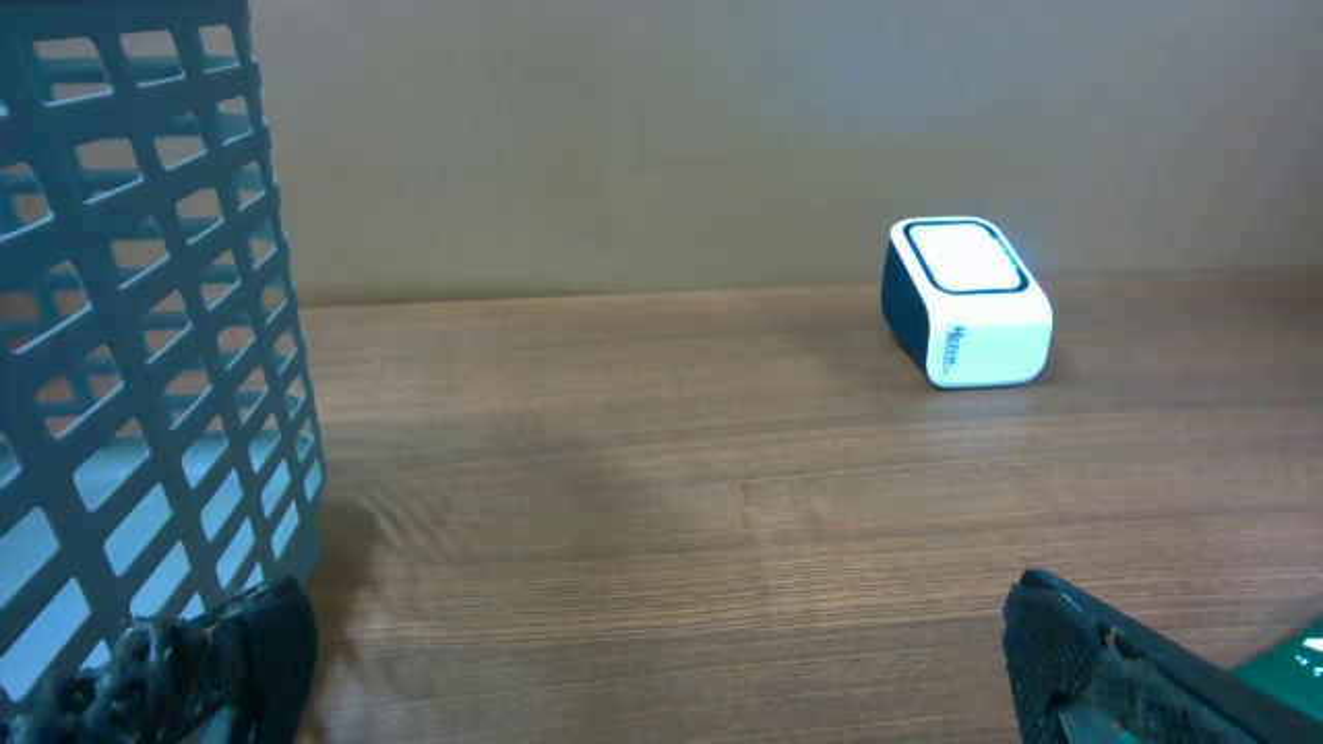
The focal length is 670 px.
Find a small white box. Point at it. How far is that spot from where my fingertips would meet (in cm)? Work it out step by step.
Where the fingertips would meet: at (659, 611), depth ≈ 9.5 cm
Small white box: at (966, 308), depth ≈ 45.0 cm
Ahead = object depth − fingertip depth = 45.0 − 9.5 = 35.5 cm
Right of the fingertips ≈ 20.3 cm
Down from the fingertips ≈ -7.7 cm
Straight-line distance = √(ahead² + right² + down²) = √(35.5² + 20.3² + (-7.7)²) = 41.6 cm
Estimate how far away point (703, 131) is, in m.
0.567
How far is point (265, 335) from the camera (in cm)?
26.6
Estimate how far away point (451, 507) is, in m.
0.373
